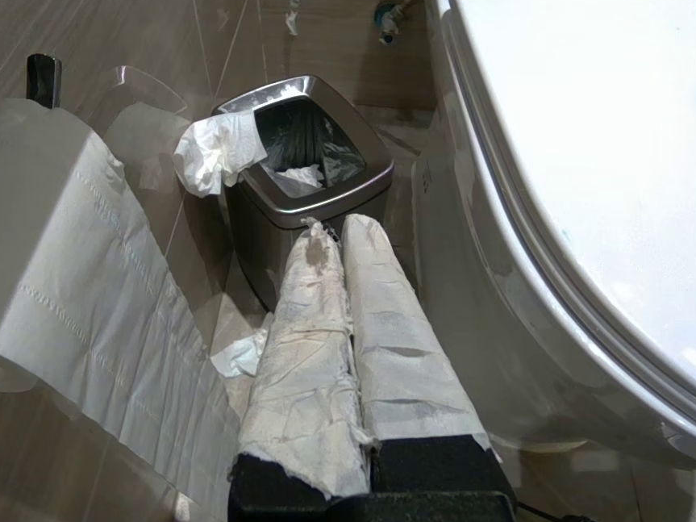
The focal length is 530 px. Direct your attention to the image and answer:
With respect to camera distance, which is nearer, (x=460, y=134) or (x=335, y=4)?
(x=460, y=134)

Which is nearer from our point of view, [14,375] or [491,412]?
[14,375]

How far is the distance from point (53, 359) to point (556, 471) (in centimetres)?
77.5

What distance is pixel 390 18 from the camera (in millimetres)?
979

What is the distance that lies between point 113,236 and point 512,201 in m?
0.326

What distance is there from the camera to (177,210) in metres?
0.634

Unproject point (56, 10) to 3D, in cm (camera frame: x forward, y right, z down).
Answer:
(33.5, -19.6, -16.8)

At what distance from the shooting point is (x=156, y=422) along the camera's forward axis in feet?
1.006

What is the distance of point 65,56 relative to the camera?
35.1cm

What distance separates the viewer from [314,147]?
0.802 meters

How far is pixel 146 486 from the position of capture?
22.97 inches

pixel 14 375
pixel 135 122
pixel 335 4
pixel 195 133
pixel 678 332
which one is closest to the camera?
pixel 14 375

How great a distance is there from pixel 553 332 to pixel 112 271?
0.329m

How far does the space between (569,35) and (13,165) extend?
0.523 metres

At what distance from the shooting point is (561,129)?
471mm

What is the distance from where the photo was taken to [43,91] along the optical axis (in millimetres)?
221

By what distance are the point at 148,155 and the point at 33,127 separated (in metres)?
0.331

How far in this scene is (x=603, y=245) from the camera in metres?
0.408

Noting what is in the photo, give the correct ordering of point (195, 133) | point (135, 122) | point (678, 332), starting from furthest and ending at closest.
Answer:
point (195, 133) > point (135, 122) > point (678, 332)

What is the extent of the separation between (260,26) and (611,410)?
93.2cm

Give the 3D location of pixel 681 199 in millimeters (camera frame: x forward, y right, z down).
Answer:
(435, 251, -47)

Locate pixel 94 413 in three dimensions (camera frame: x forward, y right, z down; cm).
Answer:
(22.5, -11.4, 6.8)

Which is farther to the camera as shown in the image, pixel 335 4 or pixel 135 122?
pixel 335 4
